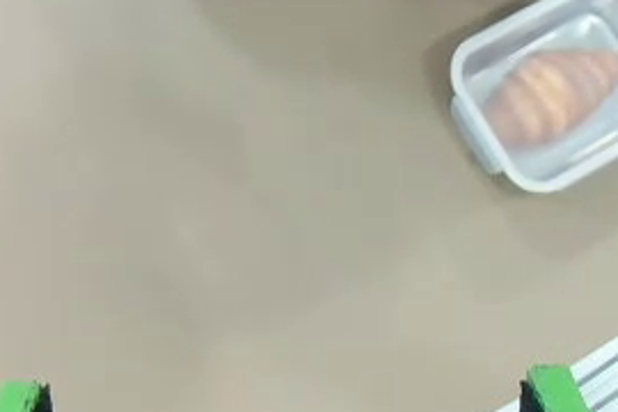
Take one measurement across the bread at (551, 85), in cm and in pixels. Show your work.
Actual size ≈ 6.8 cm
Edges: (528, 56), (581, 122)
Size in the image = sqrt((581 - 528)^2 + (122 - 56)^2) = 85 px
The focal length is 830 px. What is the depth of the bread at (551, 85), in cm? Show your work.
Depth = focal length * actual size / size in the image = 830 * 6.8 / 85 = 66.4 cm
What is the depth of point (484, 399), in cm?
61.9
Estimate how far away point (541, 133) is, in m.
0.636
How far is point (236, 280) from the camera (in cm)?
63.5
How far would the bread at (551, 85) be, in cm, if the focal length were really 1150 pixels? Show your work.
Depth = focal length * actual size / size in the image = 1150 * 6.8 / 85 = 92.0 cm
